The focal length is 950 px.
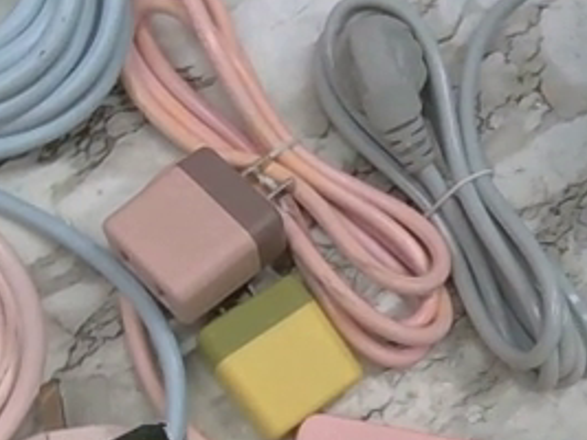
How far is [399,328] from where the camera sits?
0.338 m

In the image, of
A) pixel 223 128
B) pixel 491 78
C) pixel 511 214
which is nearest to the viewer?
pixel 511 214

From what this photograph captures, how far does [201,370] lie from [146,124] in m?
0.094

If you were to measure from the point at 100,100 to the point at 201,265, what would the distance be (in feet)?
0.241

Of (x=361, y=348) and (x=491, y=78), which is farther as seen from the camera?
(x=491, y=78)

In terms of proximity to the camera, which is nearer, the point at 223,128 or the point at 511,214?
the point at 511,214

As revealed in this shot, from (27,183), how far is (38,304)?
61 millimetres

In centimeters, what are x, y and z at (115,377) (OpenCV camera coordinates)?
(-6.0, 5.5, 34.2)

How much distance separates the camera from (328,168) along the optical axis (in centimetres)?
36.1

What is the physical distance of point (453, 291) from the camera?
0.365 meters

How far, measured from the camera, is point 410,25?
361mm

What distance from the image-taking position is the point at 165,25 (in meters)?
0.386

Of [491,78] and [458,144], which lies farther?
[491,78]

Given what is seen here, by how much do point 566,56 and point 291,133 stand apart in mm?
135

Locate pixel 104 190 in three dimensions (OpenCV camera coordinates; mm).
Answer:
(-65, -10, 363)

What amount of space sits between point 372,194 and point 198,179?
2.66 inches

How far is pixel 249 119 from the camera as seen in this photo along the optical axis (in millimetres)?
355

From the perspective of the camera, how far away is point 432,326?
1.132 feet

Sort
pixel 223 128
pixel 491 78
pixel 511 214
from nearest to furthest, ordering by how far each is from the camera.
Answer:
pixel 511 214 → pixel 223 128 → pixel 491 78

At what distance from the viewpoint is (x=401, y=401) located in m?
0.353

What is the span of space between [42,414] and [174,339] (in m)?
0.048

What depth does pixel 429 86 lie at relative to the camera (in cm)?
35.9

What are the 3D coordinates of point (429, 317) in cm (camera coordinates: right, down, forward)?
(5.1, 3.6, 35.1)
